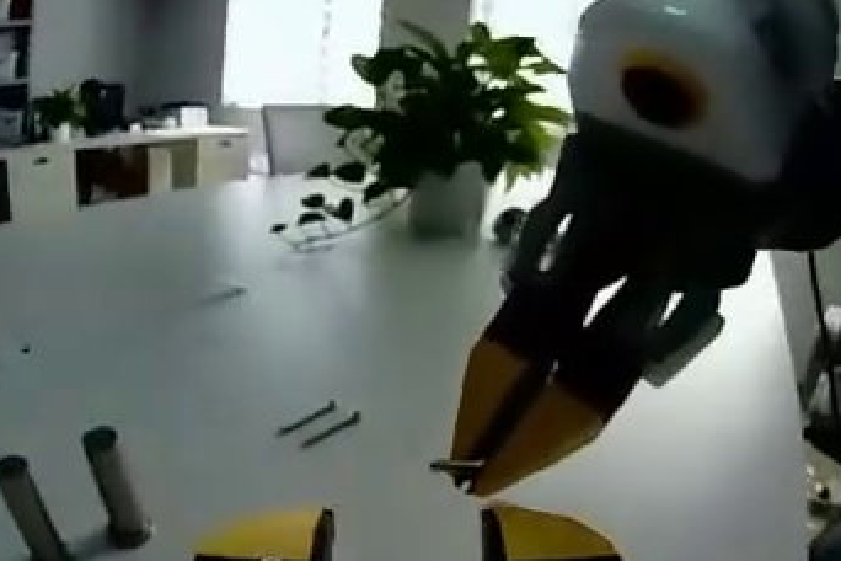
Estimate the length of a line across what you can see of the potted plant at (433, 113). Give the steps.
True size ≈ 34.9 cm
Edges: (355, 70), (536, 169)
Apparent size = √((536 - 355)² + (169 - 70)²) = 206 px
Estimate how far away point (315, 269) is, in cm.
65.6
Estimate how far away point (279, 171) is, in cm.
165.5
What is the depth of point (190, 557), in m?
0.222
